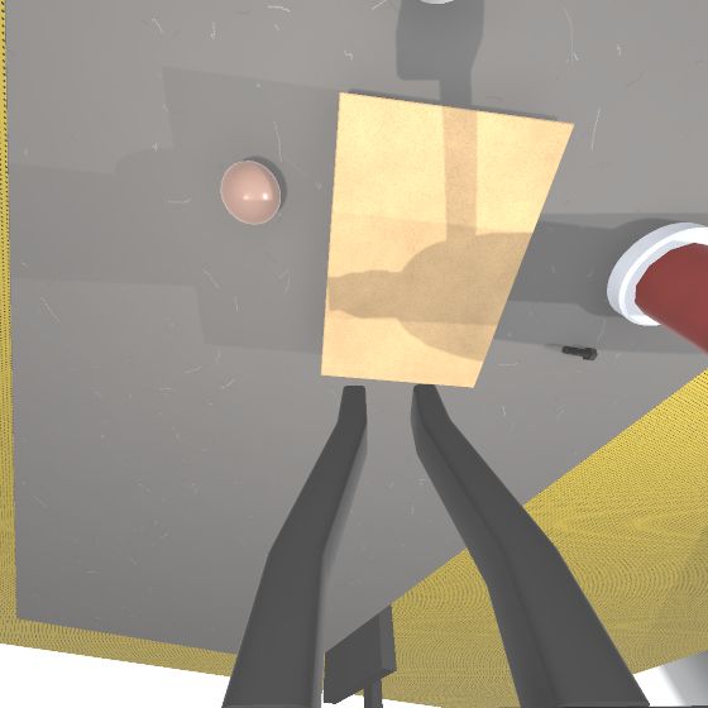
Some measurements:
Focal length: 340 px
Operator: i need the depth for the ball at pixel (x=250, y=192)
I need it in millimeters.
Robot: 236
Operator: Camera-to-bolt at pixel (x=583, y=353) range in millimeters?
Robot: 350
Operator: Is it the point at (x=625, y=373) or the box at pixel (x=429, y=234) that's closer to the camera?
Robot: box at pixel (x=429, y=234)
Operator: depth from camera for the point at (x=415, y=278)
I need it in millimeters.
Robot: 261
Operator: What's the z-distance of the point at (x=664, y=291) from the camera in millimeters?
Robot: 272
Operator: Which object, the point at (x=659, y=157) or the point at (x=22, y=286), has more distance to the camera?
Robot: point at (x=22, y=286)
